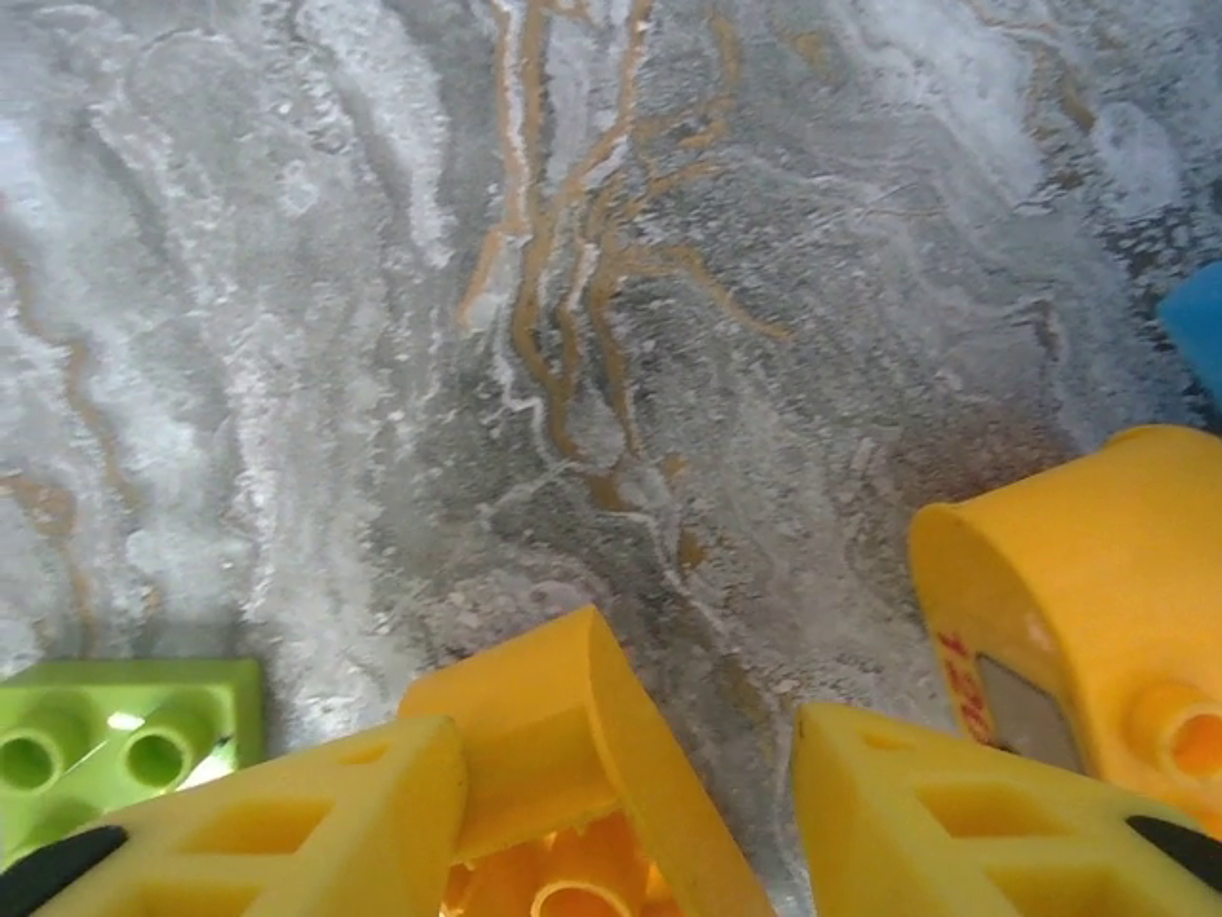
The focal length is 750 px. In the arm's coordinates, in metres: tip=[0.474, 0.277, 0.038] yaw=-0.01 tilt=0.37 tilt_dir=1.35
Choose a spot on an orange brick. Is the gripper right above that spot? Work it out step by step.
Orange brick: pixel (556, 747)
Where the gripper would land: (622, 741)
Gap right in the image ~ -0.008 m
Gap up in the image ~ 0.003 m
Image right, in the arm's axes = (cos(yaw), sin(yaw)) = (cos(-0.01), sin(-0.01)) = (1.000, -0.010)
Image up, in the arm's axes = (-sin(yaw), cos(yaw)) = (0.010, 1.000)
Move = gap right * image right + gap up * image up = -0.008 * (1.000, -0.010) + 0.003 * (0.010, 1.000) = (-0.008, 0.003) m
Target = tip + move = (0.474, 0.277) + (-0.008, 0.003) = (0.466, 0.280) m
Length of the move = sqrt((-0.008)**2 + 0.003**2) = 0.009 m
Lined up (within 0.02 m)? 0.009 < 0.02, so yes
